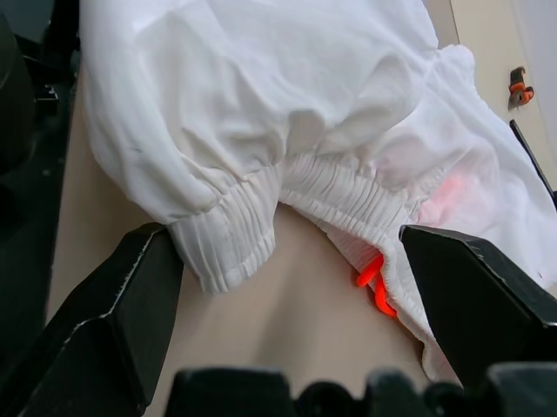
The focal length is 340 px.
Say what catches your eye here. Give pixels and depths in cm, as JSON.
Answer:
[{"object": "waistband", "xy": [346, 205], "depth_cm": 13.7}]

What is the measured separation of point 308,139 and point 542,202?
0.199m

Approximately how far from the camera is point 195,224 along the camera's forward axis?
0.079 metres

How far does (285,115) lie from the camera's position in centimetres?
9.0

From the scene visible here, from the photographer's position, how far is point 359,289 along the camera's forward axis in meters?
0.176

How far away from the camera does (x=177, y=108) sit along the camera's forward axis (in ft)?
0.255

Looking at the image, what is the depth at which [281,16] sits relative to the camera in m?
0.095

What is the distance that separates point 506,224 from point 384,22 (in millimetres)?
131

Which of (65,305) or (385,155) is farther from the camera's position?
(385,155)

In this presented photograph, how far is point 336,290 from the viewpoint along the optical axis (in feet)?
0.541

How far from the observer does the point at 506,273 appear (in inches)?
2.53

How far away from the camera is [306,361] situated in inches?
5.60

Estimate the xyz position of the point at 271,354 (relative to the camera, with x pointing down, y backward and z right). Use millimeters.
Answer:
(58, -133, -2)

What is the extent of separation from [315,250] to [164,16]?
0.382 feet

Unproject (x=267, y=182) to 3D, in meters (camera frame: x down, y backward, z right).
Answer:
(-0.007, -0.097, -0.002)

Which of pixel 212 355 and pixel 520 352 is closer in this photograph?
pixel 520 352

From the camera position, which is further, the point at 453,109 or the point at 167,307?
the point at 453,109

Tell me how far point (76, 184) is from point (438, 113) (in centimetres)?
15.3
